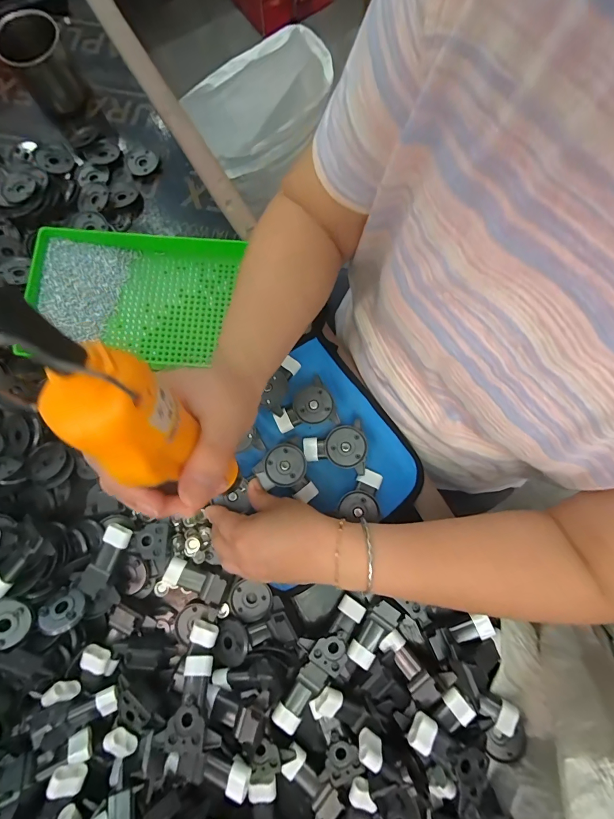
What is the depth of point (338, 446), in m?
0.364
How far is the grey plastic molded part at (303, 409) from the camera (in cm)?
38.1
